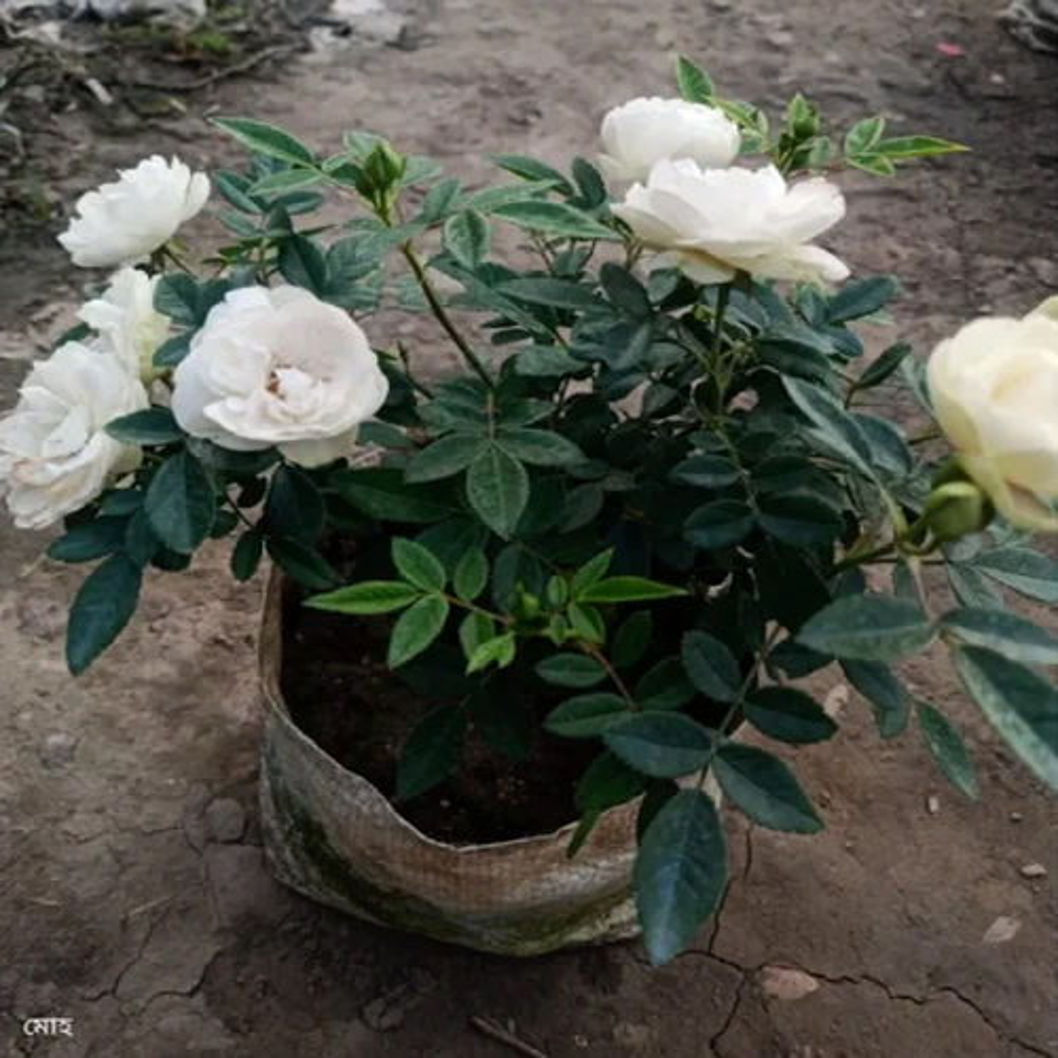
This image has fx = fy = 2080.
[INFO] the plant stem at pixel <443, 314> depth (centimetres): 107.2
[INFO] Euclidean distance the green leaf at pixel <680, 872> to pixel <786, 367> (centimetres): 25.7
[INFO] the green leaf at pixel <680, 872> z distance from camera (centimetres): 92.1
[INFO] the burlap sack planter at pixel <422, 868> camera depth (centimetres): 113.4
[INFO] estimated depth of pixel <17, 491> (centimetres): 100.7
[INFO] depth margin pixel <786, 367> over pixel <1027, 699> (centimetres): 16.2
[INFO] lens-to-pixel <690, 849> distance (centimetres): 92.9
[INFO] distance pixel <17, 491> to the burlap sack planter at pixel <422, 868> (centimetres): 30.5
